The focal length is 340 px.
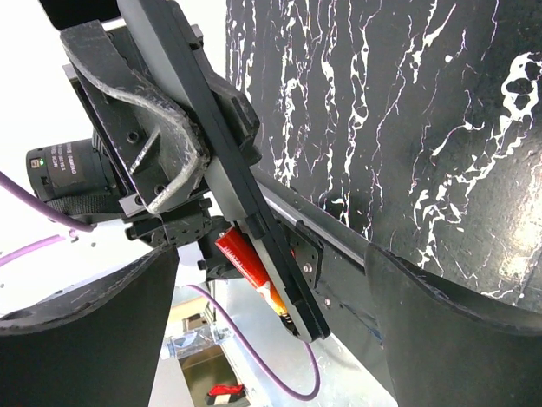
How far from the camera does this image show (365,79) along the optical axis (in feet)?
1.164

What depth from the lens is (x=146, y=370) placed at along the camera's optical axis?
0.365 ft

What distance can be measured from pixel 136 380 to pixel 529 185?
0.883 feet

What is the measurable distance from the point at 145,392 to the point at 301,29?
44.1cm

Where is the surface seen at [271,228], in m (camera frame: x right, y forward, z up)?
(0.000, 0.123, -0.009)

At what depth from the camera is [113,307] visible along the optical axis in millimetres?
89

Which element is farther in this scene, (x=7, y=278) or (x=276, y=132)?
(x=276, y=132)

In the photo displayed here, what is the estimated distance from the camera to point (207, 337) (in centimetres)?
85.5

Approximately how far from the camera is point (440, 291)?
0.293 feet

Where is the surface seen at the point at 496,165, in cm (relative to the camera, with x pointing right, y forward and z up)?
(17.1, 25.3, 2.9)

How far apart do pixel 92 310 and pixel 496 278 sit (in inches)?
11.52

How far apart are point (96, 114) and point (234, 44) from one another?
503 millimetres

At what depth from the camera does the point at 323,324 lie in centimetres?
12.7

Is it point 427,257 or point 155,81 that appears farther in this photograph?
point 427,257

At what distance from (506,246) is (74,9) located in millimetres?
329

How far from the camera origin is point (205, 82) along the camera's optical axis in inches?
4.60

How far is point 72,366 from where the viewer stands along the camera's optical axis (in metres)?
0.071

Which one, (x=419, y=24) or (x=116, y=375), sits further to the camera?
(x=419, y=24)

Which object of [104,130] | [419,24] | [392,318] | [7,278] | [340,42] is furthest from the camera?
[340,42]

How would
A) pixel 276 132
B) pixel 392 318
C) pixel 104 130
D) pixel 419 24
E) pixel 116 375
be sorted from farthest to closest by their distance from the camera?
pixel 276 132
pixel 419 24
pixel 104 130
pixel 392 318
pixel 116 375

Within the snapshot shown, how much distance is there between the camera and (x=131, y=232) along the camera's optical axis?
30.7 cm

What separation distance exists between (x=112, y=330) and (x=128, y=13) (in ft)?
0.354

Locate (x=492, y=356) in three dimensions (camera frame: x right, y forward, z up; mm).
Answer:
(41, 61, -28)
